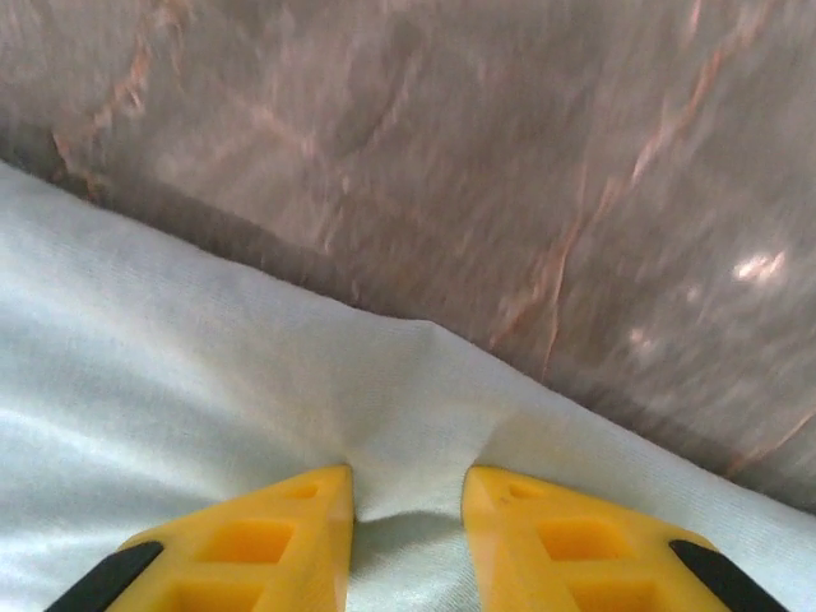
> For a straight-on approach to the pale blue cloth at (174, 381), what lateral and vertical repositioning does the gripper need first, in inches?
1.6 in to the left, 1.0 in up.
